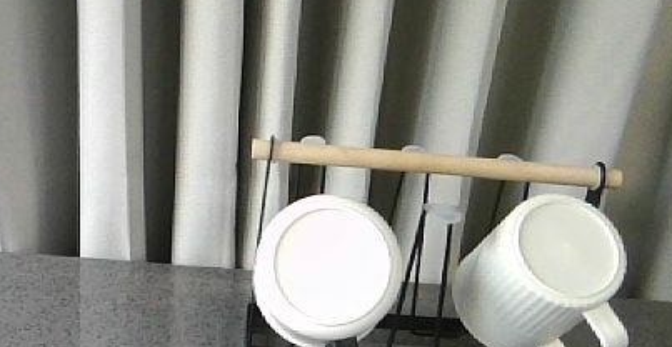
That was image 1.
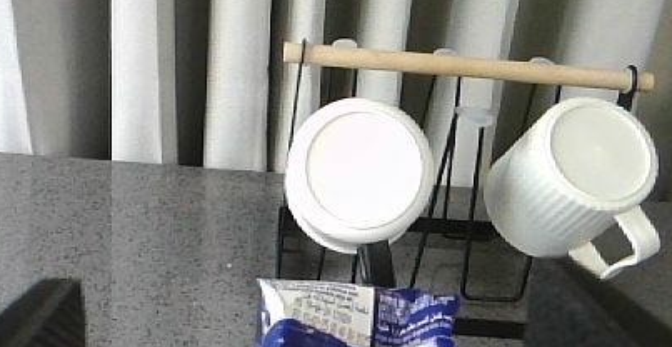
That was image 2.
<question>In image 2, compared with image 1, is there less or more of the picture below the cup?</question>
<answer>More</answer>
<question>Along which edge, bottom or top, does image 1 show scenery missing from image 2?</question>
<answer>Top</answer>
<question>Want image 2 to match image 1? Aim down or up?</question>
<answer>Up</answer>
